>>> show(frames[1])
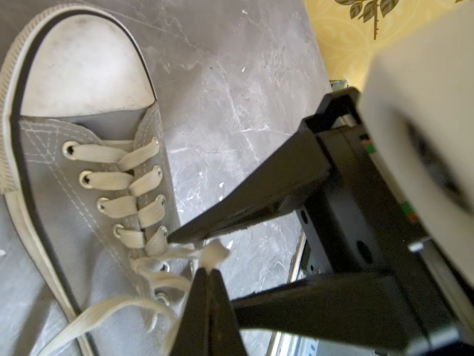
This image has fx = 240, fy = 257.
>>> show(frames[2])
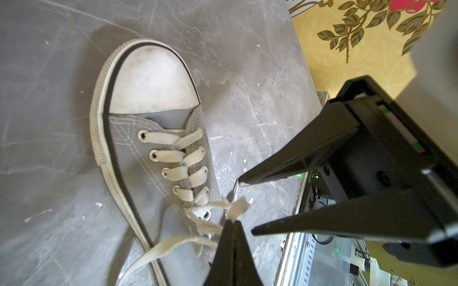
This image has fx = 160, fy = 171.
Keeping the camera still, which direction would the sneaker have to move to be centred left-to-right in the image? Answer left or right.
right
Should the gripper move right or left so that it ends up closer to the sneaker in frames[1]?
left
